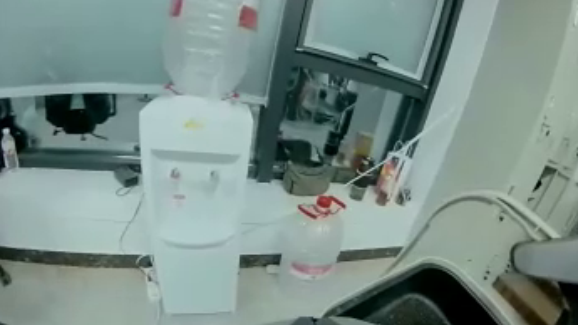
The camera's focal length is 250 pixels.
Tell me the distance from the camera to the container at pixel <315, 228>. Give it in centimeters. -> Maybe 104.8 cm.
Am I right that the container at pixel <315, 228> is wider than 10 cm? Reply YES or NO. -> YES
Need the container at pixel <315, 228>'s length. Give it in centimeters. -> 38.3 cm, roughly.
